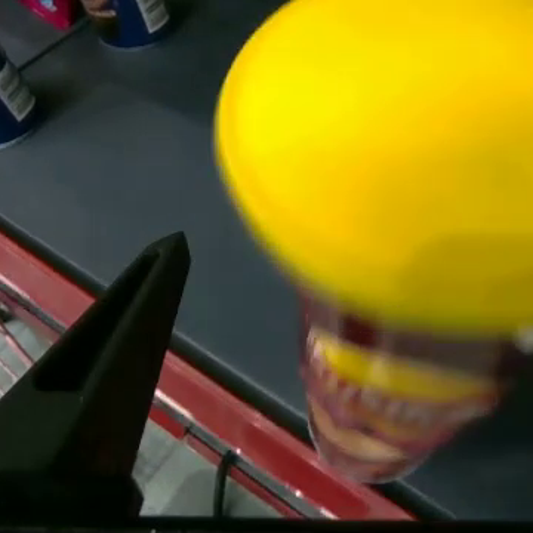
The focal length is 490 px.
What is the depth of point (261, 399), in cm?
25.6
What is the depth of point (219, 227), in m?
0.315
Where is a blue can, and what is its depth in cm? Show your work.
Pixel: (132, 21)
Opposite edges: (94, 24), (169, 24)
Size in pixels = 169 − 94 = 75 px
Real size ≈ 5.8 cm
Distance = focal length × real size ÷ size in pixels = 490 × 5.8 ÷ 75 = 37.9 cm
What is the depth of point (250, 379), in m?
0.260
